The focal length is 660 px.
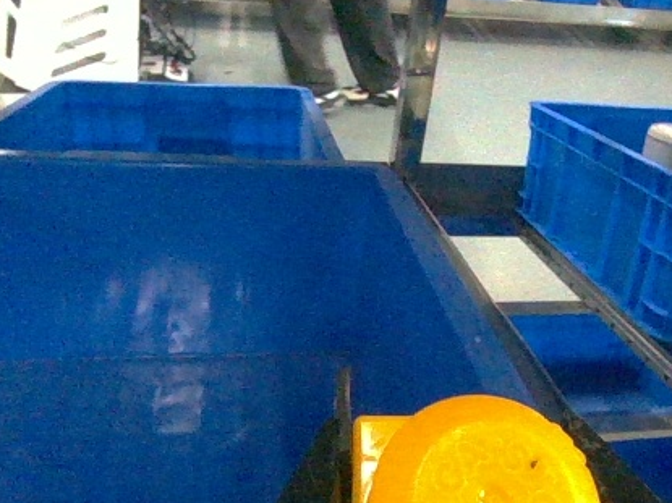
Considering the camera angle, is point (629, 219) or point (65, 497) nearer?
point (65, 497)

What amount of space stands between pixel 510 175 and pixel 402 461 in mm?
961

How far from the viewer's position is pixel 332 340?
0.553 meters

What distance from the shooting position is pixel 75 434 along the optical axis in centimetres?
46.6

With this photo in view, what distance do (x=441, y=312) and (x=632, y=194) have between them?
45.0 centimetres

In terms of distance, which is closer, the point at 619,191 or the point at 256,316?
the point at 256,316

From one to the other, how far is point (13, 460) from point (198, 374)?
5.55 inches

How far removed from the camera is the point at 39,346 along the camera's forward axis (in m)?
0.536

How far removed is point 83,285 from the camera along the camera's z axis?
0.520 metres

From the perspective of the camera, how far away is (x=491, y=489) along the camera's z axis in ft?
0.219

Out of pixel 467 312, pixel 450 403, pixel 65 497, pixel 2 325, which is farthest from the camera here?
pixel 2 325

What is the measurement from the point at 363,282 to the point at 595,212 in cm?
39.5

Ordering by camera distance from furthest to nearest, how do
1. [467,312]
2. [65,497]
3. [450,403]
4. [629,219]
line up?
[629,219], [65,497], [467,312], [450,403]

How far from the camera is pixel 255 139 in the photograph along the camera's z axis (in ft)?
3.008

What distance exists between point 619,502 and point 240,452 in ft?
1.356

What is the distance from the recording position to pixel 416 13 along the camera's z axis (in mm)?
835

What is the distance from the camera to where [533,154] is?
0.940 meters

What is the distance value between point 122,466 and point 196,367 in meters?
0.110

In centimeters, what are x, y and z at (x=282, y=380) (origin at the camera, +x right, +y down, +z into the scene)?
(-4.3, 10.4, 52.4)

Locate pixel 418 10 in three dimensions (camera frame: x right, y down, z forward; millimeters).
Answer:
(104, -301, 831)

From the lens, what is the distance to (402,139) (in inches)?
36.07

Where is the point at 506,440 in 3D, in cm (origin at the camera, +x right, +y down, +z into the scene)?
(1.9, 2.1, 7.0)
